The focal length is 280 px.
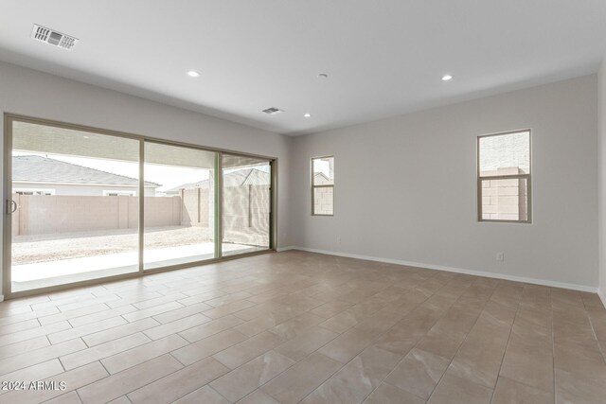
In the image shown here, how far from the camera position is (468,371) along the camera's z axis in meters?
1.95

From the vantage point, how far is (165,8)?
7.93 feet

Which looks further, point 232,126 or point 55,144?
point 232,126

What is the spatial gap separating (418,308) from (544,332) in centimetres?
107

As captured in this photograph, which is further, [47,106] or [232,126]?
[232,126]

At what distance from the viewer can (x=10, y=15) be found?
2.49 m

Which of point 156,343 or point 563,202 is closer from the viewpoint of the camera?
point 156,343

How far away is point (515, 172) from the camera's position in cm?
430

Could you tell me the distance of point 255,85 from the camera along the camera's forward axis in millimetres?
4066

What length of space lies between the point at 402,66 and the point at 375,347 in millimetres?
3140

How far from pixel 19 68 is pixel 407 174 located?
5.83 meters

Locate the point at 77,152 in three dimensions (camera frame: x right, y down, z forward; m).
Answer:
(-3.22, -0.70, 4.04)

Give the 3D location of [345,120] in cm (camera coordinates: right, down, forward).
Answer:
(86, -166, 578)

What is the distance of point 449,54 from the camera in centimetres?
317

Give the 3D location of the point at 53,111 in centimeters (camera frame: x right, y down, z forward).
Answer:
(-324, -118, 367)

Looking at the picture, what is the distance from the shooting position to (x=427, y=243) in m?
5.07

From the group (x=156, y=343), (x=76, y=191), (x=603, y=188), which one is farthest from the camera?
(x=76, y=191)

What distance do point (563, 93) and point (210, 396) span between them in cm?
537

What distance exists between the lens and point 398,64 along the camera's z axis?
3420 millimetres

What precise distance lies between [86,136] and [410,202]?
534cm

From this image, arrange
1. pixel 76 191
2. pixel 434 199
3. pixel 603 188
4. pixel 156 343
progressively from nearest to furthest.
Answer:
pixel 156 343 < pixel 603 188 < pixel 76 191 < pixel 434 199

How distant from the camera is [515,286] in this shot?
396 cm

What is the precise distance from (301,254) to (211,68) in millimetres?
4278
